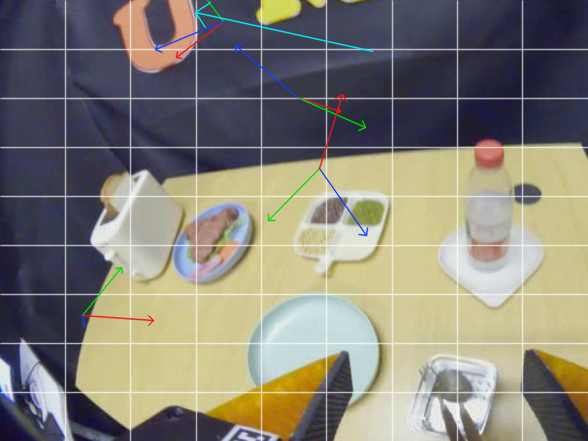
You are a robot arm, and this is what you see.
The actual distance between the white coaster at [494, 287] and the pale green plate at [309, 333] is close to 28 centimeters.
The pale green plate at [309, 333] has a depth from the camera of 48 centimeters.
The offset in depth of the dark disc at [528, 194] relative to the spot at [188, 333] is -10 centimeters.
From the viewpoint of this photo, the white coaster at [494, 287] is 40 centimeters away.
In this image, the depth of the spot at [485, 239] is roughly 36 centimeters.
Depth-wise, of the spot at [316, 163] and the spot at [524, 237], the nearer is the spot at [524, 237].
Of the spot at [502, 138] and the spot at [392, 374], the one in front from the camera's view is the spot at [392, 374].
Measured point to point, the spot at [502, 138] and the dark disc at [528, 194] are 27 centimeters apart.
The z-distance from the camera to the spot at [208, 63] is 78 centimeters.
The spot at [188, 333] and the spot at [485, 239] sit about 54 centimeters from each other.
